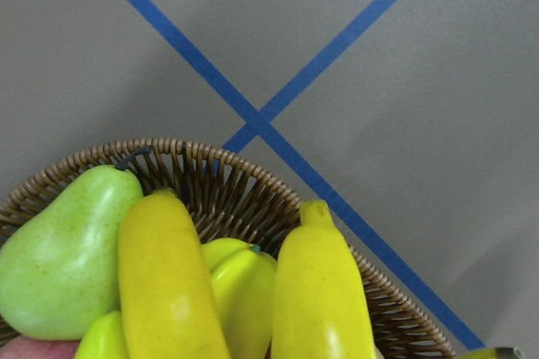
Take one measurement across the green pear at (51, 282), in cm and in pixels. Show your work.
Actual size ≈ 7.2 cm
Endpoints: (6, 322), (124, 219)
Apparent size = √((124 − 6)² + (322 − 219)²) = 157 px
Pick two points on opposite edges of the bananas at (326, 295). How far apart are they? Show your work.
Actual size ≈ 3.2 cm
Endpoints: (274, 295), (365, 295)
Apparent size = 365 − 274 = 91 px
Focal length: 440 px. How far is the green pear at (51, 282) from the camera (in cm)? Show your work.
Depth = focal length × actual size / apparent size = 440 × 7.2 / 157 = 20.2 cm
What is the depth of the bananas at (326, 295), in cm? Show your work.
Depth = focal length × actual size / apparent size = 440 × 3.2 / 91 = 15.5 cm
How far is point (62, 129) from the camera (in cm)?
27.3
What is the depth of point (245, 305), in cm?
20.8
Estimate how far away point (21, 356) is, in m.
0.208
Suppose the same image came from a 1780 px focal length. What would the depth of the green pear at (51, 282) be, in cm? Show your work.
Depth = focal length × actual size / apparent size = 1780 × 7.2 / 157 = 81.6 cm
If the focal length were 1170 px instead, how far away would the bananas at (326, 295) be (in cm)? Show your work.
Depth = focal length × actual size / apparent size = 1170 × 3.2 / 91 = 41.1 cm
